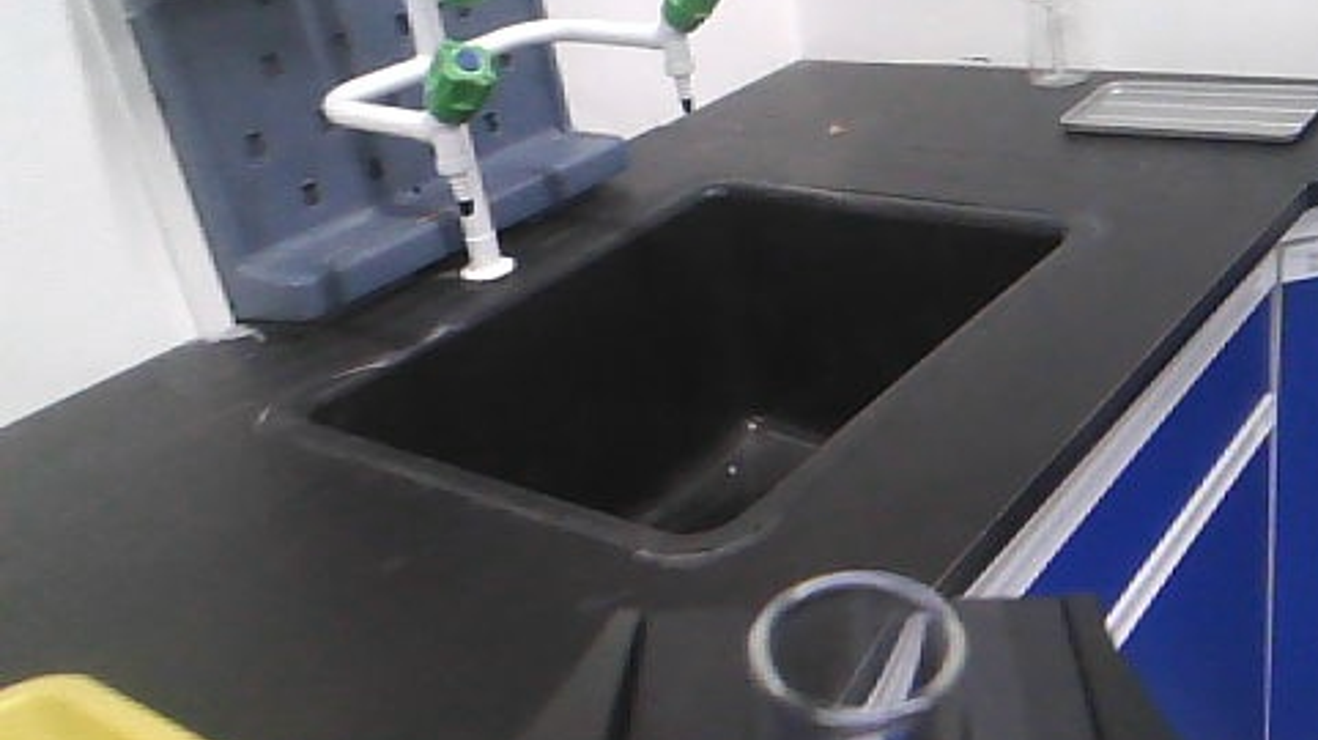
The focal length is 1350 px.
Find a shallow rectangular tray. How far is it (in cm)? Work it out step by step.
Location: (1226, 111)
Edge pixels: (1076, 104), (1317, 114)
Apparent size = √((1317 − 1076)² + (114 − 104)²) = 241 px
Physical size ≈ 23.6 cm
Depth = focal length × physical size ÷ apparent size = 1350 × 23.6 ÷ 241 = 132.2 cm
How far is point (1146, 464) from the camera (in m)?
1.021
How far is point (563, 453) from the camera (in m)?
1.197
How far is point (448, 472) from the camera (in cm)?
87.0
